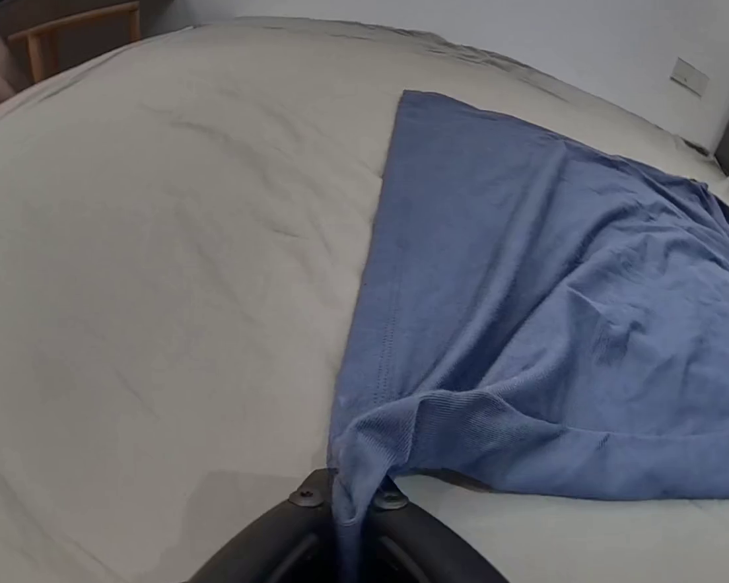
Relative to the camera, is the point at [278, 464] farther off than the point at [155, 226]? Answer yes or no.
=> no
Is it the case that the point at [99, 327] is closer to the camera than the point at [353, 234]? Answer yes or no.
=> yes
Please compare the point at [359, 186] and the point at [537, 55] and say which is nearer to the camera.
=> point at [359, 186]
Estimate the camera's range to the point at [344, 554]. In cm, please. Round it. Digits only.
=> 8
